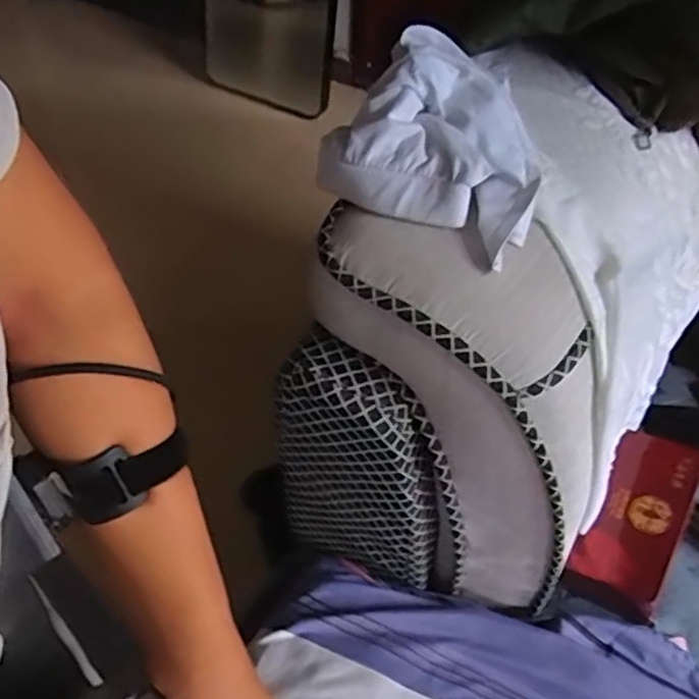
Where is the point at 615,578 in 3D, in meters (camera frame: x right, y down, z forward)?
(0.292, 0.251, 0.763)

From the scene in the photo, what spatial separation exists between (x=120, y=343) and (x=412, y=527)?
1.576 ft

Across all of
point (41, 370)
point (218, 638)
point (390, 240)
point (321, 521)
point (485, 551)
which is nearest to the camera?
point (41, 370)

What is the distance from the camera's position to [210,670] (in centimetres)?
38.4

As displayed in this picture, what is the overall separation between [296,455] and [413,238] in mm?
286

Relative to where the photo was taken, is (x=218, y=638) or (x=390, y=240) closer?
(x=218, y=638)

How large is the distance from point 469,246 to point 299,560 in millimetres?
576

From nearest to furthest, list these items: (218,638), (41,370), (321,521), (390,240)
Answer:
(41,370) → (218,638) → (390,240) → (321,521)

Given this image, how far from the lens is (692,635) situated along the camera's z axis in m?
0.797

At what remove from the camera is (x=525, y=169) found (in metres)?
0.607

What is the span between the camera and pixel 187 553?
0.381m

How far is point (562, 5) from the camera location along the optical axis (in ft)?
2.206

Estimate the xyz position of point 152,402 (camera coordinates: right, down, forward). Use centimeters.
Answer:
(-10.4, 2.8, 36.7)

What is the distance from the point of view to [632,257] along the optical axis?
2.245 ft

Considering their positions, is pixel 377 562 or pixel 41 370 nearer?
pixel 41 370

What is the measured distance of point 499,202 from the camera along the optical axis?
23.58 inches

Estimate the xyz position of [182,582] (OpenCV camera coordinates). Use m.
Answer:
(-0.091, 0.127, 0.379)

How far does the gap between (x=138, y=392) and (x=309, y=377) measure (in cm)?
30.3

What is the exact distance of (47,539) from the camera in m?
0.363

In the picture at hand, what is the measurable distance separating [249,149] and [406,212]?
5.941 feet

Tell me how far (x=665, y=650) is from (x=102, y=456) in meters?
0.706

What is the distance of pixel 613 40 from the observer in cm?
77.2

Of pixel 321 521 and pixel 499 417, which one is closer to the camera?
pixel 499 417
